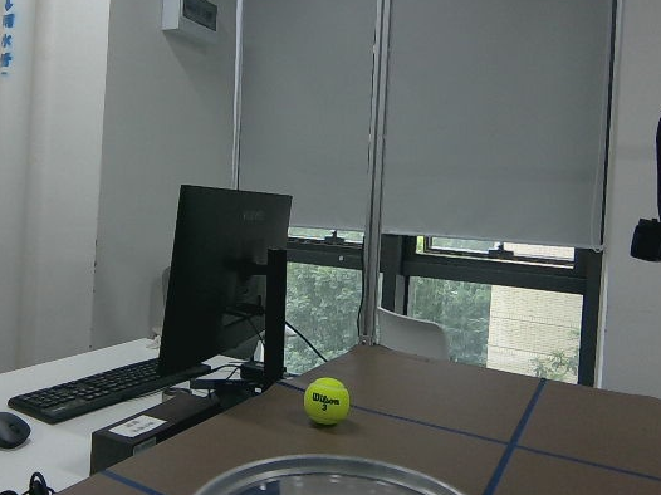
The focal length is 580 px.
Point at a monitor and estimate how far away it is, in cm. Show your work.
Location: (225, 302)
Edges: (221, 353), (237, 190)
Span in the image = √((237 - 221)² + (353 - 190)²) = 164 px
Physical span ≈ 31.5 cm
Depth = focal length · physical span / span in the image = 580 · 31.5 / 164 = 111.4 cm
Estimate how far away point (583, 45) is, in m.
2.29
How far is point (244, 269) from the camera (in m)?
1.18
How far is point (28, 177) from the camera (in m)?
2.42
